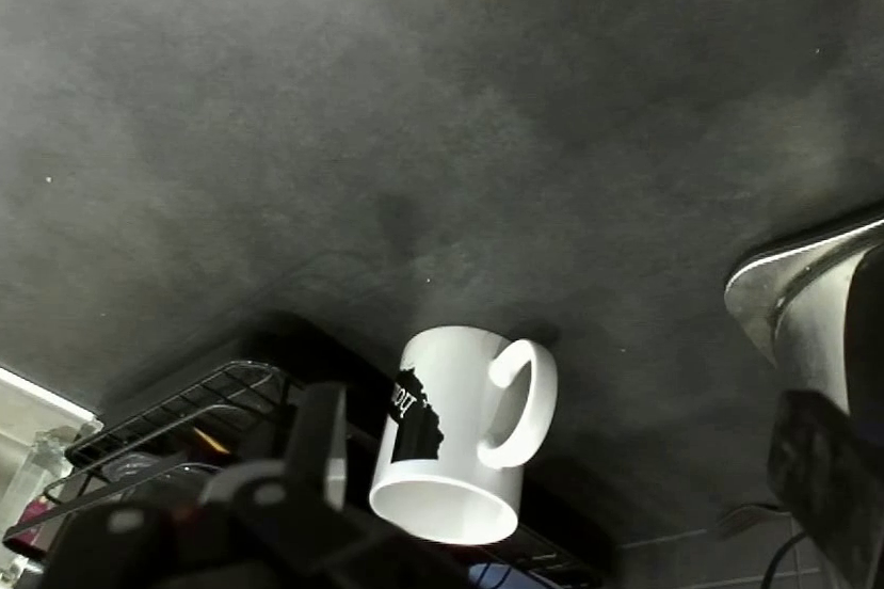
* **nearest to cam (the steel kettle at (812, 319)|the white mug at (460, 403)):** the steel kettle
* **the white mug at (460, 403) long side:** 0.133 meters
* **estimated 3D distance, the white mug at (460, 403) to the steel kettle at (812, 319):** 0.187 meters
